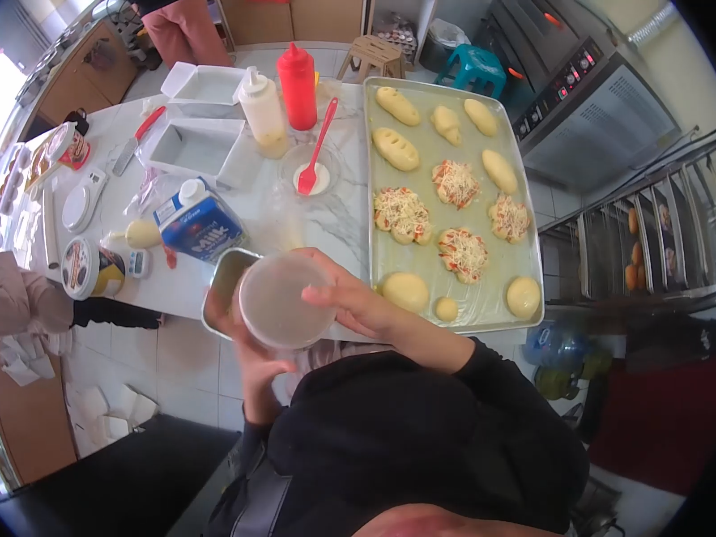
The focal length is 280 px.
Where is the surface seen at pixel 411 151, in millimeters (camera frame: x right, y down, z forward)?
(115, -240, 525)

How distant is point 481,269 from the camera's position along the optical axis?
1.700 ft

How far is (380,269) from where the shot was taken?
528 mm

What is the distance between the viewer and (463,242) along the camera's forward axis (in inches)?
19.92

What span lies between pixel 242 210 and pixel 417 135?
422 millimetres

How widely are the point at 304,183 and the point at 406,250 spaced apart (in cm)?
23.5

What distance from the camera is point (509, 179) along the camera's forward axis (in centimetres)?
55.0

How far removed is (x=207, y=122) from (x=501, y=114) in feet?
2.40

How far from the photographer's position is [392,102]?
53.2cm

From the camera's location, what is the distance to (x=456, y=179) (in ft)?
1.71

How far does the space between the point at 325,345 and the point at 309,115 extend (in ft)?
1.58

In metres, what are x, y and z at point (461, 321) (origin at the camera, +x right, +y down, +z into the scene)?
(0.207, 0.106, 0.517)

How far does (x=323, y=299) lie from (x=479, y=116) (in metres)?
0.63

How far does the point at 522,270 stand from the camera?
0.55 metres

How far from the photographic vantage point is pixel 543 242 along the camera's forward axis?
136.1 cm

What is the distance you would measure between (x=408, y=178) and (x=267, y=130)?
303 millimetres

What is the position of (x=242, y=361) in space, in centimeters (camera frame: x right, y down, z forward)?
(-13.2, 10.9, 28.7)

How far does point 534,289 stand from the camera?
51.3cm
